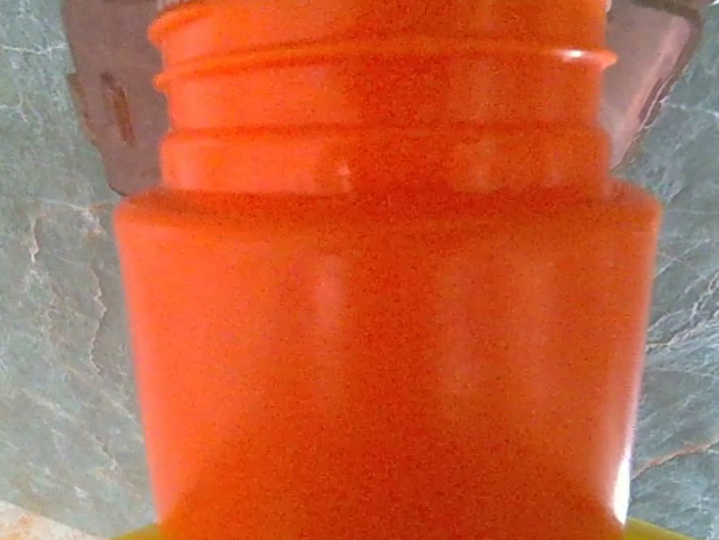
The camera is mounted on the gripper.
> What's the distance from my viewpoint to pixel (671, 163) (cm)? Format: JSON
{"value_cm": 11.3}
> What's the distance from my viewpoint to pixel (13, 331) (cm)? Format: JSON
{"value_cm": 24.5}
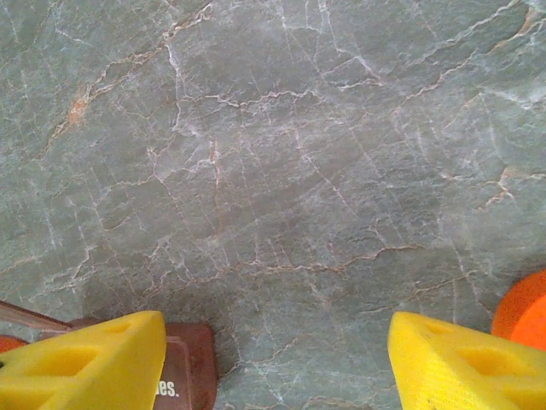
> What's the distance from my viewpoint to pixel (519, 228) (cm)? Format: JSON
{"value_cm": 10.9}
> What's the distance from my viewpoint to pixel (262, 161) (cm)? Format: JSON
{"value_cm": 13.8}
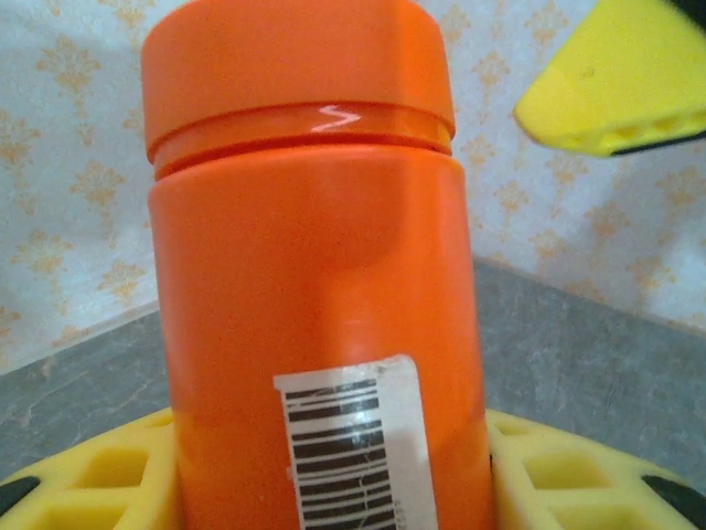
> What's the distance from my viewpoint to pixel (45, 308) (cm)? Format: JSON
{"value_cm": 49.2}
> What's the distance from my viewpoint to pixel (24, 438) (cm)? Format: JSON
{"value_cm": 37.0}
